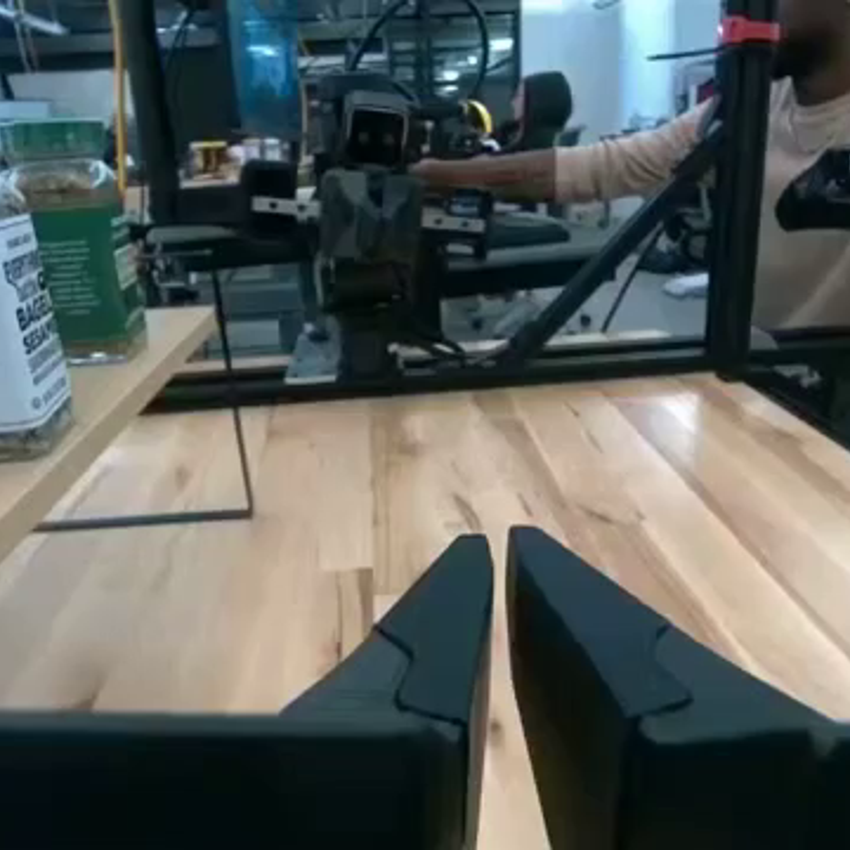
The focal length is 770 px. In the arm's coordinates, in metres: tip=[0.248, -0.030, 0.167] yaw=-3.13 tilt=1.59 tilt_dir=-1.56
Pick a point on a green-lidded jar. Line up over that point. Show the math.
Green-lidded jar: at (60, 173)
Going straight down, the gripper lands: below the image
Error right in the image ≈ -0.183 m
Error up in the image ≈ 0.273 m
Image right, in the arm's axes = (cos(yaw), sin(yaw)) = (cos(-3.13), sin(-3.13)) = (-1.000, -0.012)
Image up, in the arm's axes = (-sin(yaw), cos(yaw)) = (0.012, -1.000)
Move = error right × image right + error up × image up = -0.183 × (-1.000, -0.012) + 0.273 × (0.012, -1.000) = (0.186, -0.271) m
Target = tip + move = (0.248, -0.030) + (0.186, -0.271) = (0.434, -0.301) m
Distance to move = √(0.186² + (-0.271)²) = 0.329 m
Already lined up (within 0.02 m)? 0.329 ≥ 0.02, so no
